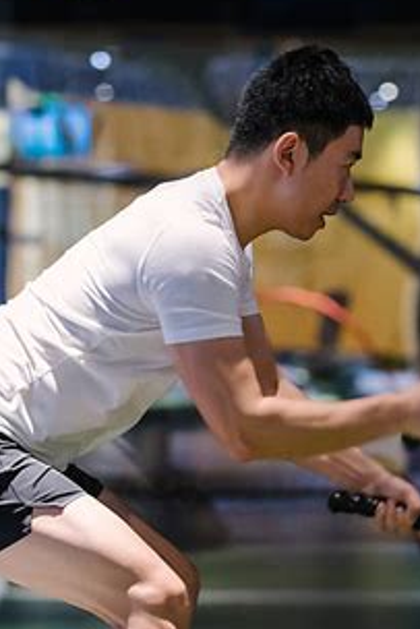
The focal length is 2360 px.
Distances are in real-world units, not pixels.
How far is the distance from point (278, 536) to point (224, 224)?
207cm

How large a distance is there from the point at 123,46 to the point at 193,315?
200cm

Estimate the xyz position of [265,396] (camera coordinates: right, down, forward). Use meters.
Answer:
(0.10, 0.15, 4.24)

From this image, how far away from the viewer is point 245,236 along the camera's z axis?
424 cm

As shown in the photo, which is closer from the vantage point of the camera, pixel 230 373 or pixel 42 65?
pixel 230 373

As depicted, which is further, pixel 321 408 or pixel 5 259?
pixel 5 259

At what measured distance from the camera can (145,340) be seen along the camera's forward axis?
4.19 meters

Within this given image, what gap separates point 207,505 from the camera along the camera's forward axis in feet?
19.8

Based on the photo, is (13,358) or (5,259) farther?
(5,259)

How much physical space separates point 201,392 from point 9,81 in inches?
83.0

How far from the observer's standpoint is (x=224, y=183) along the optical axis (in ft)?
13.9

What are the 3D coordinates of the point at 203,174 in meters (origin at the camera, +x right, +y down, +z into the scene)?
(-0.01, -0.25, 4.24)

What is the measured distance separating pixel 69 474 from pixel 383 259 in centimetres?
190

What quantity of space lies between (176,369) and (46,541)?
1.24ft

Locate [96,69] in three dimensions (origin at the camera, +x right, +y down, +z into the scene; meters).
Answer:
(-0.28, -0.61, 5.90)

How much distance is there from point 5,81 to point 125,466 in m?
1.02

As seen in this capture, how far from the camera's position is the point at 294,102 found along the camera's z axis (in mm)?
4158

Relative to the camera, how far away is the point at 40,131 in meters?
5.97

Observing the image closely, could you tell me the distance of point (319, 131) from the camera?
417 centimetres

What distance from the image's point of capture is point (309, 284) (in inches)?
240

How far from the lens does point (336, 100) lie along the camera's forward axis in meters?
4.16
